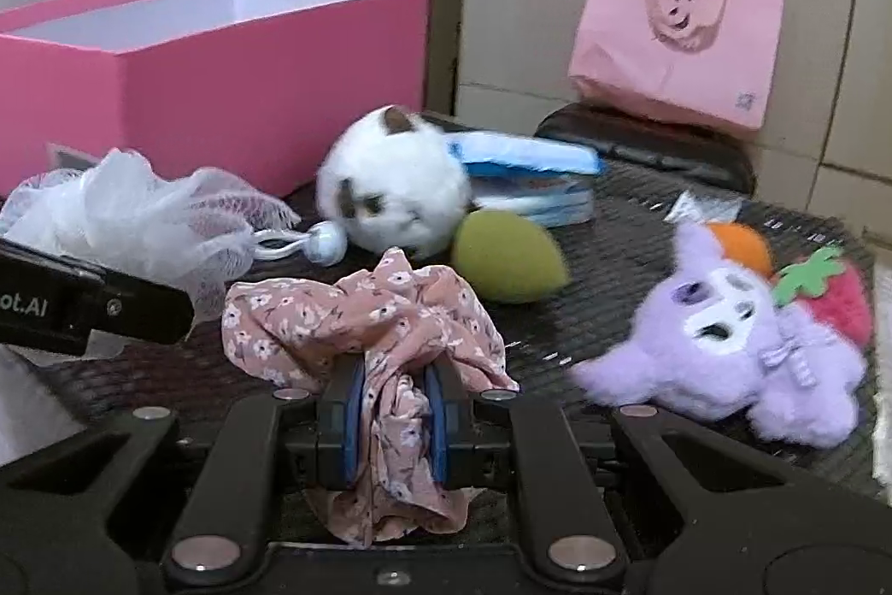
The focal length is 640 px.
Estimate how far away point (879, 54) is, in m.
0.809
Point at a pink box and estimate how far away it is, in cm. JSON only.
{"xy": [242, 71], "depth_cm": 31.3}
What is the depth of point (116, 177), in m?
0.177
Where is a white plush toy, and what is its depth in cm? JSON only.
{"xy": [390, 179], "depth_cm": 28.5}
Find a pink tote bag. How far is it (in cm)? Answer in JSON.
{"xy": [679, 36], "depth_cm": 86.3}
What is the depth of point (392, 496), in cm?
11.8
